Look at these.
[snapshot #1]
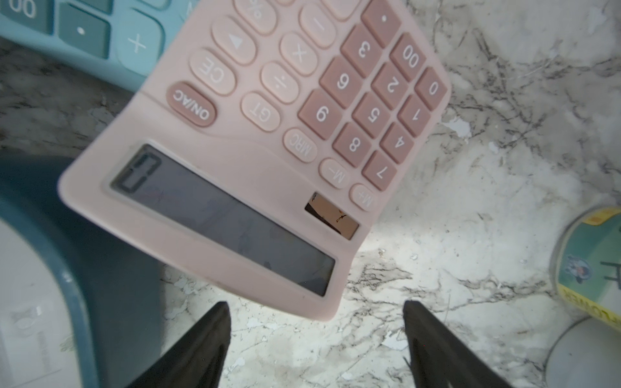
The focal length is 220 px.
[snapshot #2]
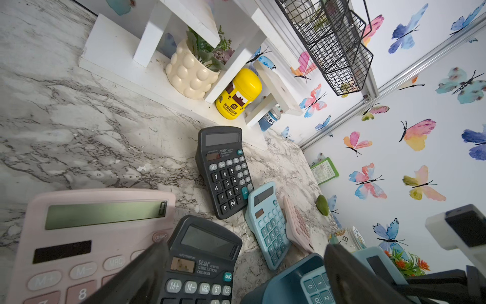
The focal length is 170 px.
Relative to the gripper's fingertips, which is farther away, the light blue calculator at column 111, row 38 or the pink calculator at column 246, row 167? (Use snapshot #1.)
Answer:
The light blue calculator.
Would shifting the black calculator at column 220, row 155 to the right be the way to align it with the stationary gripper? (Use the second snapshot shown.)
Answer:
Yes.
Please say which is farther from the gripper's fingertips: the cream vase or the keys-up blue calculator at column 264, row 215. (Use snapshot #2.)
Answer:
The cream vase.
